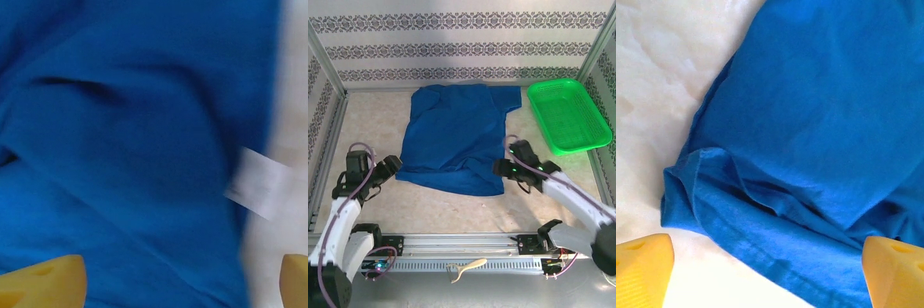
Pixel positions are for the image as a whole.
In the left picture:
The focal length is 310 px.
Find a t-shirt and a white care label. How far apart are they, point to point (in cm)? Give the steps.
T-shirt: pixel (103, 135), depth ≈ 19.3 cm
White care label: pixel (259, 183), depth ≈ 17.6 cm
Offset across the image ≈ 9.8 cm
Depth offset = 19.3 - 17.6 = 1.7 cm
Distance = √(offset across the image² + depth offset²) = √(9.8² + 1.7²) = 9.9 cm
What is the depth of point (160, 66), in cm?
18.8
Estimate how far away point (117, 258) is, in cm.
20.2
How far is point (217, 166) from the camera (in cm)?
17.5
